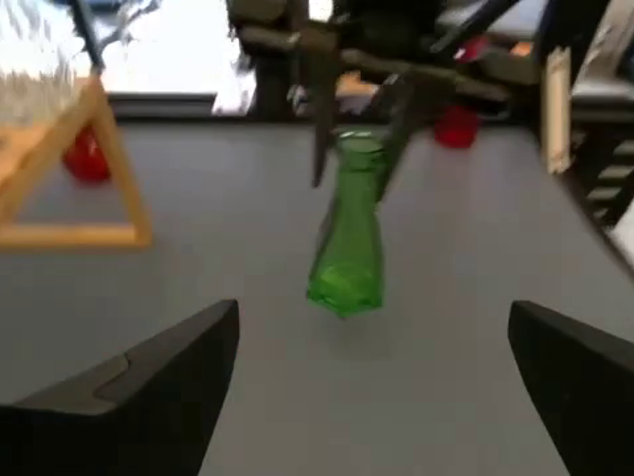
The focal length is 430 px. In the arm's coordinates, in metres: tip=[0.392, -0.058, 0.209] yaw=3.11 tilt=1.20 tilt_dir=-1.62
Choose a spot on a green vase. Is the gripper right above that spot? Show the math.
Green vase: at (349, 232)
Where the gripper would land: below the image
Error right in the image ≈ 0.003 m
Error up in the image ≈ 0.143 m
Image right, in the arm's axes = (cos(yaw), sin(yaw)) = (cos(3.11), sin(3.11)) = (-1.000, 0.032)
Image up, in the arm's axes = (-sin(yaw), cos(yaw)) = (-0.032, -1.000)
Move = error right × image right + error up × image up = 0.003 × (-1.000, 0.032) + 0.143 × (-0.032, -1.000) = (-0.008, -0.143) m
Target = tip + move = (0.392, -0.058) + (-0.008, -0.143) = (0.384, -0.201) m
Length of the move = √((-0.008)² + (-0.143)²) = 0.143 m
Lined up (within 0.02 m)? 0.143 ≥ 0.02, so no
